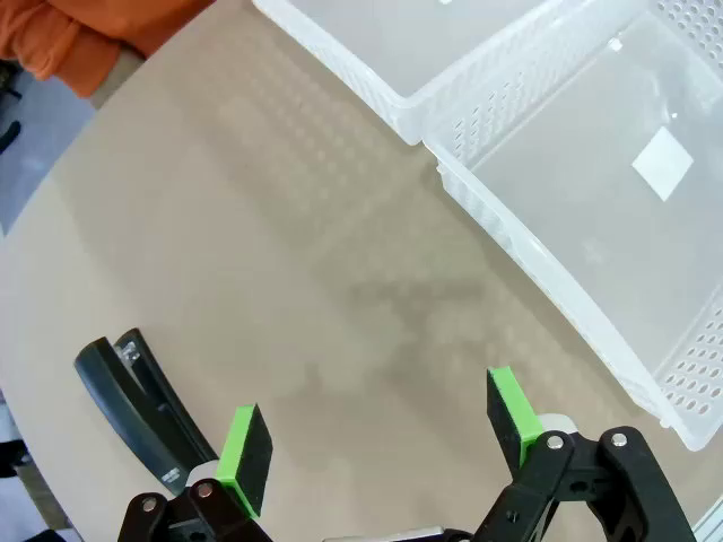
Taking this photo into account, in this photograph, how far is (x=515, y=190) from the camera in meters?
0.241

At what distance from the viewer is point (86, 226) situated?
288 mm

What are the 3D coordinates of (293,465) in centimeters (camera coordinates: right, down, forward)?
(-4.6, 12.2, 24.4)

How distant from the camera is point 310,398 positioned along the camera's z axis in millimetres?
247

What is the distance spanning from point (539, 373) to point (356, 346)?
0.113 meters

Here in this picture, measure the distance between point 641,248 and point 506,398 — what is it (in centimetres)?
18.7

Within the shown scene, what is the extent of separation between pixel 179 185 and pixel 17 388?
268 mm

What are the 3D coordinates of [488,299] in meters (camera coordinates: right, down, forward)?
(0.075, 0.013, 0.238)

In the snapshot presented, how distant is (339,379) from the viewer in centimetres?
24.6

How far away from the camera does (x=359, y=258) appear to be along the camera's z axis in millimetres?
252

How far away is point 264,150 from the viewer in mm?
270

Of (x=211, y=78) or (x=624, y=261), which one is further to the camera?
(x=211, y=78)

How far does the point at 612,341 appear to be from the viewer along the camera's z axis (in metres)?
0.161

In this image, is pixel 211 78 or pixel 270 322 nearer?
pixel 270 322

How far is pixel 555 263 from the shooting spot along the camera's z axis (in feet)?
0.538

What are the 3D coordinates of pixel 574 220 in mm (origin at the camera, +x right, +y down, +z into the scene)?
(132, -36, 233)

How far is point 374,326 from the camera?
0.808 ft

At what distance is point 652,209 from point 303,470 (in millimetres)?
288

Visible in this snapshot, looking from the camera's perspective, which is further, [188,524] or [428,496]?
[428,496]

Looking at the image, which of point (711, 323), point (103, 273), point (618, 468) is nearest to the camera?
point (618, 468)

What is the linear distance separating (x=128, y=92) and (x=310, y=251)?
9.24 inches

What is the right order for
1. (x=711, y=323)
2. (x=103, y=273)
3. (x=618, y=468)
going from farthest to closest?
(x=103, y=273), (x=711, y=323), (x=618, y=468)

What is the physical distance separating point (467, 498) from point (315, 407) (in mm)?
113
